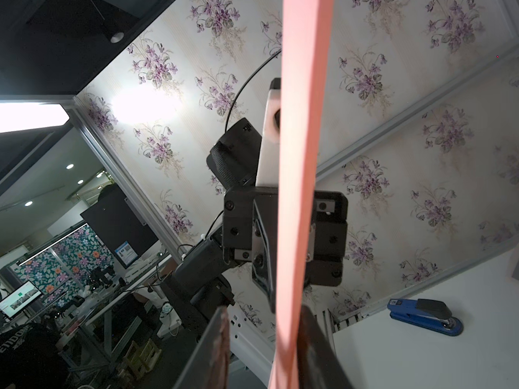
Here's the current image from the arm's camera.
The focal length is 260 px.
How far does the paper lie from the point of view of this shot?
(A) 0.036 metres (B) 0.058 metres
B
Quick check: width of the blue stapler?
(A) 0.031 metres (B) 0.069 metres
B
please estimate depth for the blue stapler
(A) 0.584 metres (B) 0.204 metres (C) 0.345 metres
A
